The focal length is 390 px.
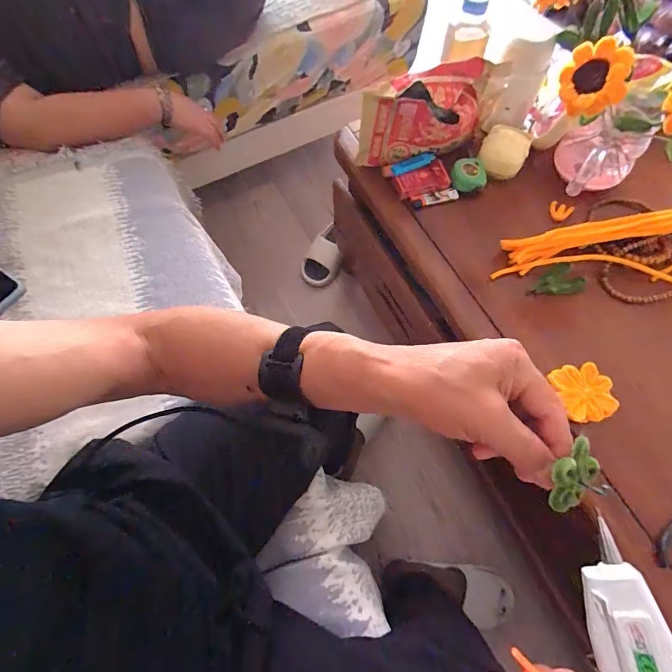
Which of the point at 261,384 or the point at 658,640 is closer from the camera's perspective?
the point at 658,640

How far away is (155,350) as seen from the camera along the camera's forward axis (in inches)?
12.88

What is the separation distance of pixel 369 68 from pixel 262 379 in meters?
1.231

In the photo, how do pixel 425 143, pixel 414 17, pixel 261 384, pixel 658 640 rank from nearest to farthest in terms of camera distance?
1. pixel 658 640
2. pixel 261 384
3. pixel 425 143
4. pixel 414 17

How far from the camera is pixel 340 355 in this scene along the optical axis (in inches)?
11.01

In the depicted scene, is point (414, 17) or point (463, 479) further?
point (414, 17)

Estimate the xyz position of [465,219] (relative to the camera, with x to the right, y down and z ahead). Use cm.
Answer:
(25.7, -23.2, 77.0)

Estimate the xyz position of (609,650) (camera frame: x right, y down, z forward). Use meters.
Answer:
(0.136, 0.157, 0.193)

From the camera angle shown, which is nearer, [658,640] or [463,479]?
[658,640]

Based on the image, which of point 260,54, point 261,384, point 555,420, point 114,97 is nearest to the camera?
point 555,420

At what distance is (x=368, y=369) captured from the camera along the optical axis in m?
0.270

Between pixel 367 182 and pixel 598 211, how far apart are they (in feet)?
1.332

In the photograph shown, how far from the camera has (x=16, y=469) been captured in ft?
1.649

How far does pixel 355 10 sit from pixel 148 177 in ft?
2.510

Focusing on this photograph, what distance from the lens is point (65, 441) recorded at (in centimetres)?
52.0

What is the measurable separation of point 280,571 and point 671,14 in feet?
6.520

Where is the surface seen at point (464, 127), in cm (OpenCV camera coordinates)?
(22.2, -35.9, 66.7)

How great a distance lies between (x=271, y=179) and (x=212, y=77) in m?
0.423

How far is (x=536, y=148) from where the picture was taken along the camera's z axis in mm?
695

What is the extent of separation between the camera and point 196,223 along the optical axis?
737mm

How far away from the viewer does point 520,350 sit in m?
0.262

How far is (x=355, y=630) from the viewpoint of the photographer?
46.5cm

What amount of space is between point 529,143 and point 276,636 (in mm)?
827
